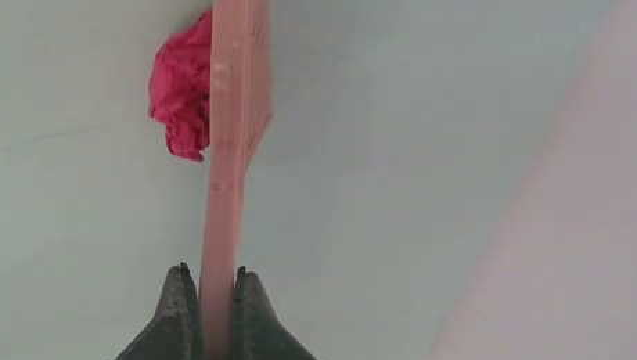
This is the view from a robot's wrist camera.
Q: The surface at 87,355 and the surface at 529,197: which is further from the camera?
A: surface at 529,197
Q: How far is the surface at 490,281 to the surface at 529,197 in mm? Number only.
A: 86
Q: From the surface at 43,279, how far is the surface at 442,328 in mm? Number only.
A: 421
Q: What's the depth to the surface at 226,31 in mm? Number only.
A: 166
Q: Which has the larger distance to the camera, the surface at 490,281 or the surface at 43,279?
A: surface at 490,281
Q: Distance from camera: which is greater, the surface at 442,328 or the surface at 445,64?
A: surface at 442,328
